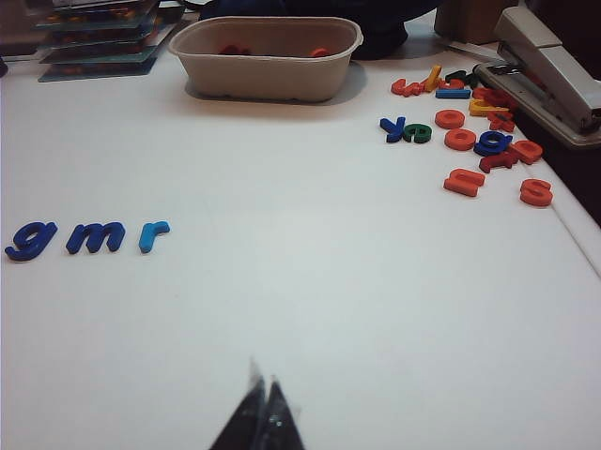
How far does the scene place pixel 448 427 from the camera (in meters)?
0.186

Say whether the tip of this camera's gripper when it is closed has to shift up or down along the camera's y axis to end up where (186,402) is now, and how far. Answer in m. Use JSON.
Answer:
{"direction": "down", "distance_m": 0.047}

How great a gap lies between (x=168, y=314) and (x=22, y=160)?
0.775 ft

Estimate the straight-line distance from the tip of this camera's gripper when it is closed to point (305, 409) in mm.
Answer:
111

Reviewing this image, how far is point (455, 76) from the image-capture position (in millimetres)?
436

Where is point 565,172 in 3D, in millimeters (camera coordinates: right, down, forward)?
(192, -38, 318)

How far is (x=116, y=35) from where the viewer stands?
1.655ft

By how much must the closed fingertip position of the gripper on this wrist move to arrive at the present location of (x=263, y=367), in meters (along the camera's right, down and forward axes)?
(-0.012, 0.035, 0.117)

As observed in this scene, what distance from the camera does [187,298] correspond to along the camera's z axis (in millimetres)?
248

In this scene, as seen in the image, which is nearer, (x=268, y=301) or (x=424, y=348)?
(x=424, y=348)

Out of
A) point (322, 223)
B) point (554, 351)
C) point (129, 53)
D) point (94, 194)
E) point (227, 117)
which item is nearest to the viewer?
point (554, 351)

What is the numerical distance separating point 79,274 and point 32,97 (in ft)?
0.989

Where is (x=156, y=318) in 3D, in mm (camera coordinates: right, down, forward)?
(-83, 53, 239)

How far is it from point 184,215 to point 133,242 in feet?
0.127

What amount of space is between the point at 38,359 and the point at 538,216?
0.310m

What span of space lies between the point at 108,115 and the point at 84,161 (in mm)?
81

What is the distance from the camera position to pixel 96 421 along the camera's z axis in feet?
0.645

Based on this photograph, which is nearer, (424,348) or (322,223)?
(424,348)

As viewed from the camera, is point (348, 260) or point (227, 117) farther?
point (227, 117)

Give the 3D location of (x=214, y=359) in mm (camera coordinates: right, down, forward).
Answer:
(-46, 69, 218)

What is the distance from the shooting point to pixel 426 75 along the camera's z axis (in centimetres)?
45.3

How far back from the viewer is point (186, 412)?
0.647ft

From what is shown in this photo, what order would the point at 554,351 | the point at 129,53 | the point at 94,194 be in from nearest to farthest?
1. the point at 554,351
2. the point at 94,194
3. the point at 129,53

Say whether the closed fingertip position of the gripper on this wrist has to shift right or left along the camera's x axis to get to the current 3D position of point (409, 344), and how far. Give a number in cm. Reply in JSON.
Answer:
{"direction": "right", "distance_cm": 6.2}

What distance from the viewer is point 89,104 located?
445 mm

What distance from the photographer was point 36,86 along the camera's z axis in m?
0.485

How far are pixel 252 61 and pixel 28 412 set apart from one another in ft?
1.031
